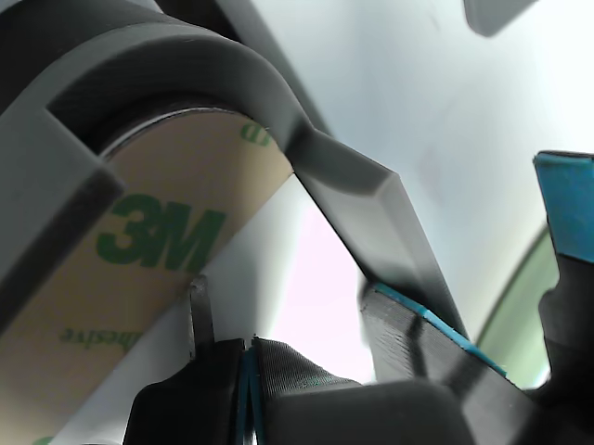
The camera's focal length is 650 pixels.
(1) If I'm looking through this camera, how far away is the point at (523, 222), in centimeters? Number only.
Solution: 48.0
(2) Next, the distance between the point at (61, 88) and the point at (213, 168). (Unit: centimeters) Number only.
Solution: 2.9
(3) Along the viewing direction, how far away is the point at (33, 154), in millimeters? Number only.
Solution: 77
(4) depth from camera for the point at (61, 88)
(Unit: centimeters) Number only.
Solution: 8.4
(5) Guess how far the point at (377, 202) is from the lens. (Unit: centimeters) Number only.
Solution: 11.0
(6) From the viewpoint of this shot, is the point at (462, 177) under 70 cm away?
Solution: Yes
